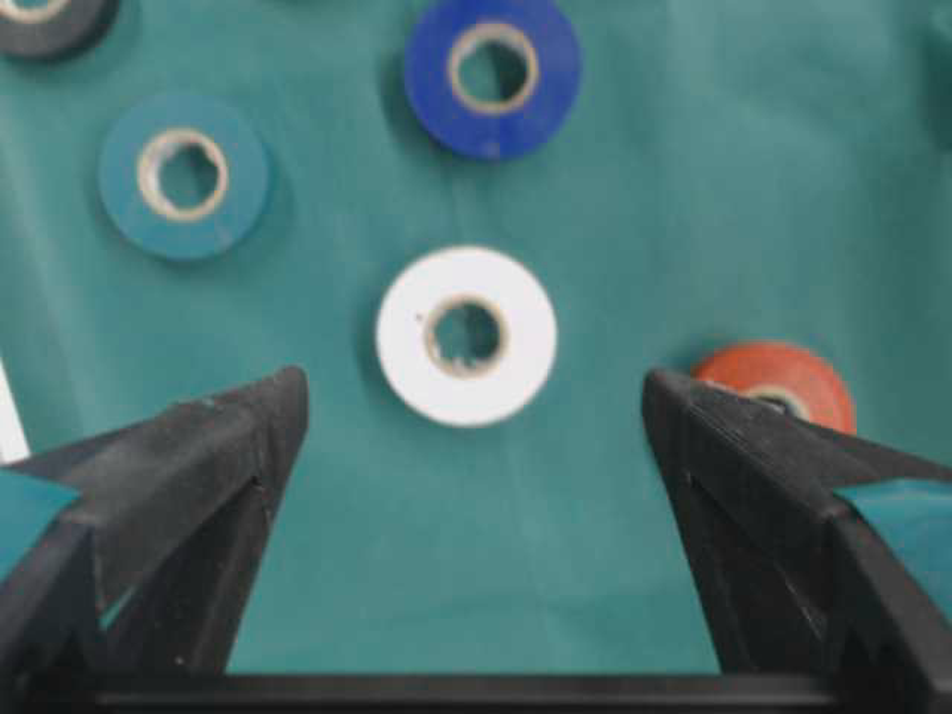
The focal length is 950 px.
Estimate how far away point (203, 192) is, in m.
0.423
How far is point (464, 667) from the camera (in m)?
0.441
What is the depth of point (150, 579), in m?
0.132
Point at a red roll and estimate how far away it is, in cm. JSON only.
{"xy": [774, 378], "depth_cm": 41.1}
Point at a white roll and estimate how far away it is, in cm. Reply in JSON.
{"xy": [466, 338], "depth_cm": 42.9}
